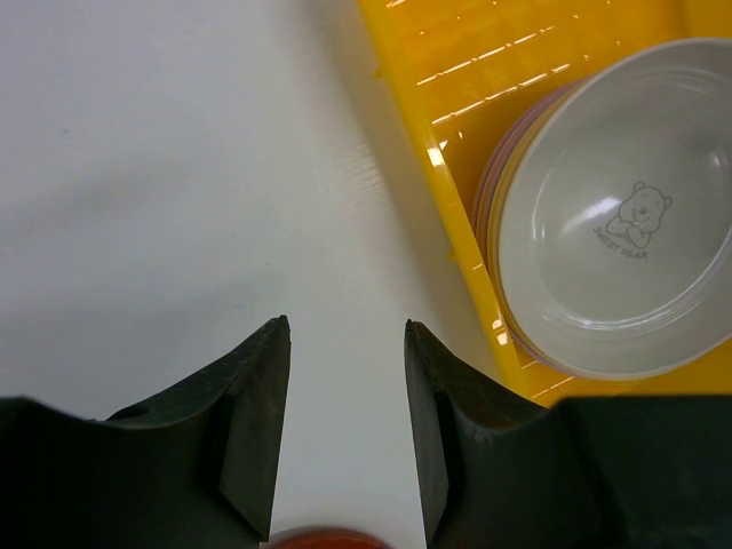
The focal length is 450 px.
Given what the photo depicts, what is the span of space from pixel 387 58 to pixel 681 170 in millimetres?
189

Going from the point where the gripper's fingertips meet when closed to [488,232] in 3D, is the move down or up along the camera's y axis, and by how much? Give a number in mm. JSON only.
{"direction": "up", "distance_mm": 43}

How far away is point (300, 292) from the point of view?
304 millimetres

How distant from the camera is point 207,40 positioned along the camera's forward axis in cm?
26.5

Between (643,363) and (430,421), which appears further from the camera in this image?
(643,363)

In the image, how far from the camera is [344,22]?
0.905ft

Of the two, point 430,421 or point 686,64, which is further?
point 686,64

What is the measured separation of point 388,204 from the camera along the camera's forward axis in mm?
302

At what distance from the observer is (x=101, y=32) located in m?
0.256

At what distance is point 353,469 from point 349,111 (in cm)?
25.7

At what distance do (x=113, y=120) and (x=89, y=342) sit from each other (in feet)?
0.462

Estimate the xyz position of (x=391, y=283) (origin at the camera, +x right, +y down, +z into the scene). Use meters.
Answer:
(0.015, 0.006, 0.313)

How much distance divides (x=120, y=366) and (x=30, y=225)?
0.336ft

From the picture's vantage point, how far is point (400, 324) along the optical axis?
1.052 ft

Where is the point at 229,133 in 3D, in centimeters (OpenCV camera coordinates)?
(-8.8, -8.8, 27.7)

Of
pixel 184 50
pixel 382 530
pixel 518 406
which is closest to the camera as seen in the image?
pixel 518 406

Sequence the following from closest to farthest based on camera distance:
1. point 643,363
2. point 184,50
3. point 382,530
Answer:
point 184,50, point 643,363, point 382,530

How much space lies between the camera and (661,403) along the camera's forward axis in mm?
35

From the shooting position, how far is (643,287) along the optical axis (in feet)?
0.931

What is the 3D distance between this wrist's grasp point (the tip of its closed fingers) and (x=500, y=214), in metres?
0.134

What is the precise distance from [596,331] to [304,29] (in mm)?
262

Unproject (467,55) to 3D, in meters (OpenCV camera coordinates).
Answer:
(0.063, -0.144, 0.291)

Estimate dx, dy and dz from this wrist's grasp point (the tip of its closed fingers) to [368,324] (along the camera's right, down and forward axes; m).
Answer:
(0.006, 0.016, 0.167)

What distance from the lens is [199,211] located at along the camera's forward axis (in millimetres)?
283

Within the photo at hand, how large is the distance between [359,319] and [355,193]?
3.42 inches

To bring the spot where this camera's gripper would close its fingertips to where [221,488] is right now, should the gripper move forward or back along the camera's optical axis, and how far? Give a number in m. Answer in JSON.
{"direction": "back", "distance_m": 0.072}

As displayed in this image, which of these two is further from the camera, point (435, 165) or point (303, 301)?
point (303, 301)
